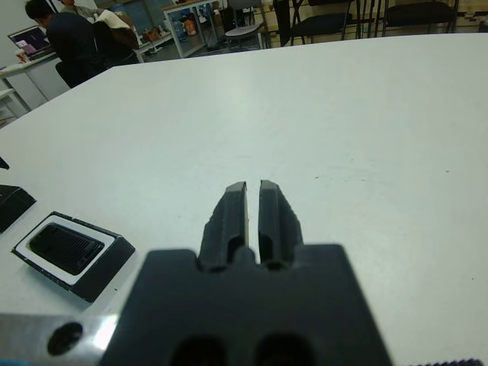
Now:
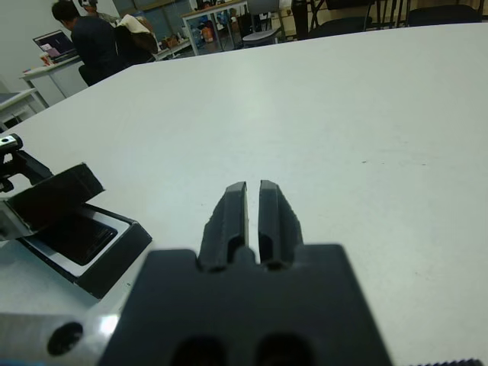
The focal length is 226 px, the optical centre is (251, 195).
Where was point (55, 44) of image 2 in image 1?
[31, 40]
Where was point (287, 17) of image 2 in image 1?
[269, 12]
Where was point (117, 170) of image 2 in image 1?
[101, 182]
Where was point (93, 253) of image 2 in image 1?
[83, 264]
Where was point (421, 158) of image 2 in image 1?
[362, 174]
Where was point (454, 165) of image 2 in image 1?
[386, 180]
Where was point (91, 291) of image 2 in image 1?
[83, 297]
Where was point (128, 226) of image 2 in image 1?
[113, 239]
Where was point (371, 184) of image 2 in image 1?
[320, 197]
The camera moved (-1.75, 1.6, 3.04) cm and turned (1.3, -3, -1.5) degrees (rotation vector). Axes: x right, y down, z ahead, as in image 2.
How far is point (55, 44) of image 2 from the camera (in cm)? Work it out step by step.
In image 1: (31, 40)
Lens distortion: too large to triangulate
Depth ~ 308.9 cm
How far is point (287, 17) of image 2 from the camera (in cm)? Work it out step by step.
In image 1: (269, 12)
Lens distortion: small
Corrected for the turn = (269, 12) rotated by (-1.3, 3, 1.5) degrees = (285, 20)
Disparity in y = 20 - 17 = 3 px, too small to triangulate
Depth ~ 285.0 cm
